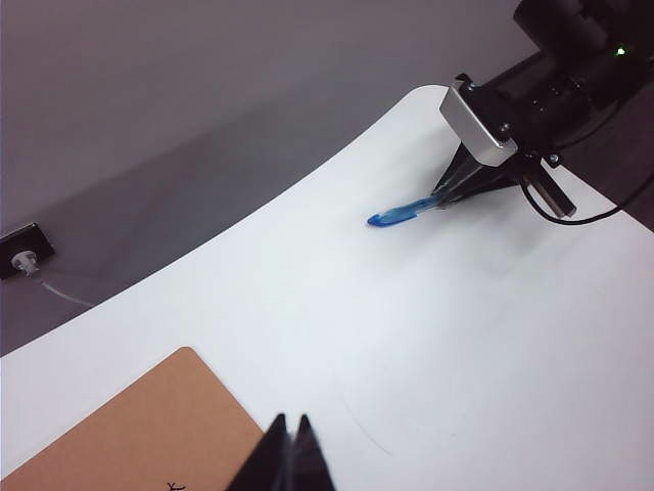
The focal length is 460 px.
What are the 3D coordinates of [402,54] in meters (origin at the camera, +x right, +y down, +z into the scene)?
(0.153, -0.441, 1.071)

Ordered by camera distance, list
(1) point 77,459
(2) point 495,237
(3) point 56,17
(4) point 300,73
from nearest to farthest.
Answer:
(1) point 77,459
(2) point 495,237
(3) point 56,17
(4) point 300,73

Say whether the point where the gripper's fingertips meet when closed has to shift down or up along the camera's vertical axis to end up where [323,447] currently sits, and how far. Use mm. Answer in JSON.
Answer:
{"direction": "down", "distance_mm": 108}

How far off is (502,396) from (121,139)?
63.5 cm

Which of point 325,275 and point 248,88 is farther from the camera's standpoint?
point 248,88

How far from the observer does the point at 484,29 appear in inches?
47.99

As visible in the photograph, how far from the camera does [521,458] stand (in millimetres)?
353

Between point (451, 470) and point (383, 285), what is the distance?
15.5 cm

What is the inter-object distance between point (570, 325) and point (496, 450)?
0.462ft

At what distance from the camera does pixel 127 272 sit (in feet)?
3.034

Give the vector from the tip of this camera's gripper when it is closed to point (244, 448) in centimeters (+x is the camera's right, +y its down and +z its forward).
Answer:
(-5.5, 10.5, 23.5)

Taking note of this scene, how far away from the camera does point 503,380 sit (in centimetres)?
38.5

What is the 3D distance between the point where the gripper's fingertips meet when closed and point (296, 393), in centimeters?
27.4

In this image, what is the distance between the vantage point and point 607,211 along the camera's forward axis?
0.504 m

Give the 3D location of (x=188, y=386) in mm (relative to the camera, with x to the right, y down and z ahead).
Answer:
(-110, 104, 348)

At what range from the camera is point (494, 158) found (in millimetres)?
367

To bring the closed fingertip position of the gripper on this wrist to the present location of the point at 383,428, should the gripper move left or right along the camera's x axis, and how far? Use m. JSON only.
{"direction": "right", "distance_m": 0.046}

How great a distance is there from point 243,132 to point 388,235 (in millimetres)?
536

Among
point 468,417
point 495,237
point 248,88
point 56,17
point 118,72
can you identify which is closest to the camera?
point 468,417

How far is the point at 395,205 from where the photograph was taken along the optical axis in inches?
18.59

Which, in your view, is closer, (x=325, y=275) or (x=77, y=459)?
(x=77, y=459)

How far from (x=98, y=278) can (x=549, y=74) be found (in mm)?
822

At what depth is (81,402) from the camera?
33.4 cm

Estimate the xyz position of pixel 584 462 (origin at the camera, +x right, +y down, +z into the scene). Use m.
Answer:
(0.190, 0.166, 0.357)

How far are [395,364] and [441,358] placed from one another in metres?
0.040

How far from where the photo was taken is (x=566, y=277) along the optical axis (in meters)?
0.451

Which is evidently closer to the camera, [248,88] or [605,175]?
[248,88]
